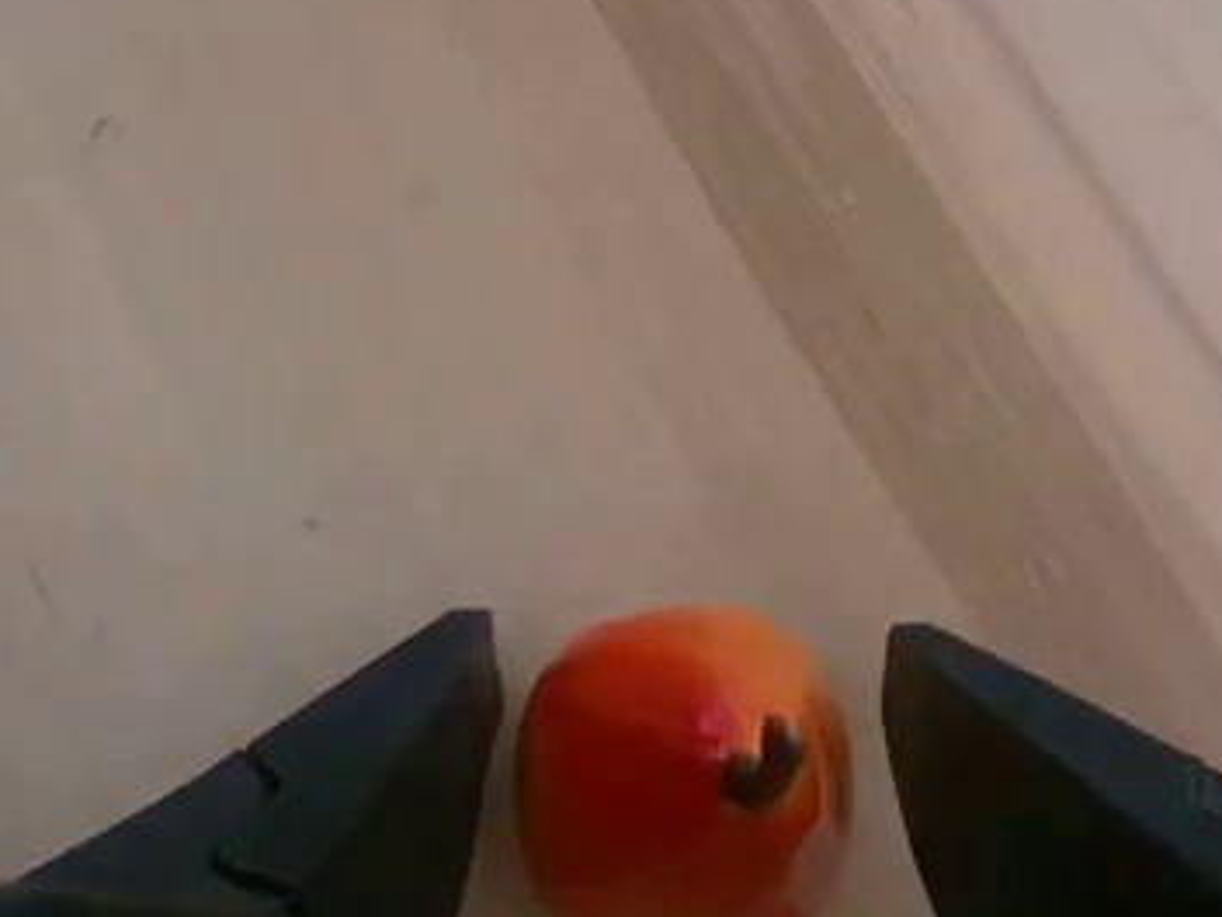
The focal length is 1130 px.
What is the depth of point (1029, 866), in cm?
7.7
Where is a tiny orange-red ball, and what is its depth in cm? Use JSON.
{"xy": [678, 776], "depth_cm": 8.8}
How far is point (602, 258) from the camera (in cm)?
11.8
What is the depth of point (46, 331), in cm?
10.5
